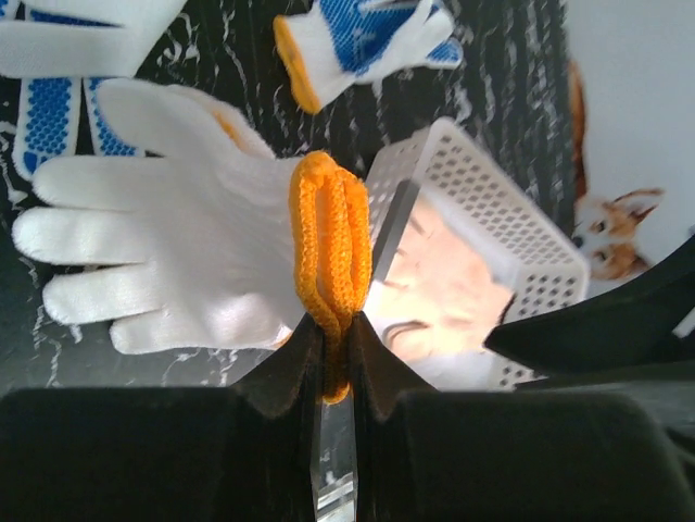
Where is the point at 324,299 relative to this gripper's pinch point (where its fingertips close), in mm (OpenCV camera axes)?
(-4, -9, -26)

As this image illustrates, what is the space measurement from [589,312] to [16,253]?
0.309m

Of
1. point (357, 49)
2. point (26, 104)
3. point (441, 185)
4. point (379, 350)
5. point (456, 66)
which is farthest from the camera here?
point (456, 66)

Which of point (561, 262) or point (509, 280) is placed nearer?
point (561, 262)

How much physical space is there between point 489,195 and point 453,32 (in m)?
0.198

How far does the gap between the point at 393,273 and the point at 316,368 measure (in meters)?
0.306

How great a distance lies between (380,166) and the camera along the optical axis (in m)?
0.375

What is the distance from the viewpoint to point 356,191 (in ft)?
0.403

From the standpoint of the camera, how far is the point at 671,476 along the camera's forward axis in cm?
3.1

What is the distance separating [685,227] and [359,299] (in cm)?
66.7

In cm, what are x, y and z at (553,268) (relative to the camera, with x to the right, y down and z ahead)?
(25.4, 0.4, 50.2)

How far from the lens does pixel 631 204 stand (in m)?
0.638

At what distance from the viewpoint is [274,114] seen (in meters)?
0.337

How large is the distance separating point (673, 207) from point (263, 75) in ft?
1.974

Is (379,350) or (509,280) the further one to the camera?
(509,280)

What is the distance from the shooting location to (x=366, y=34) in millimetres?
380

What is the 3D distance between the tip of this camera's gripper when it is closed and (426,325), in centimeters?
29.3

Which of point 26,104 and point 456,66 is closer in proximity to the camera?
point 26,104

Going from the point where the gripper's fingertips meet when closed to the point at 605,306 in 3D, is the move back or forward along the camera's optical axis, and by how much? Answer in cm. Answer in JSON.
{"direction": "forward", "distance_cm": 5.2}

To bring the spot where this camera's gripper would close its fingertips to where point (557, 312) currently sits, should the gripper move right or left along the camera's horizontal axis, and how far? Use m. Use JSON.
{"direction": "right", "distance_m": 0.107}

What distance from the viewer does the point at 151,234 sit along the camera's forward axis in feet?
0.758

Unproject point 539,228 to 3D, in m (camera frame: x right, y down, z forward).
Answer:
(0.204, -0.037, 0.433)

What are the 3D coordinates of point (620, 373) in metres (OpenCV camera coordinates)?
(0.106, 0.041, 0.159)

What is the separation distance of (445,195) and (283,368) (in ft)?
1.209

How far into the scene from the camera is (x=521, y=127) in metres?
0.547

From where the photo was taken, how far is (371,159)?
397 millimetres

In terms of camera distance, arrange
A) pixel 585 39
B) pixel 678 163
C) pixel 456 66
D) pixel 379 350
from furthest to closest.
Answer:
pixel 585 39 > pixel 678 163 > pixel 456 66 > pixel 379 350
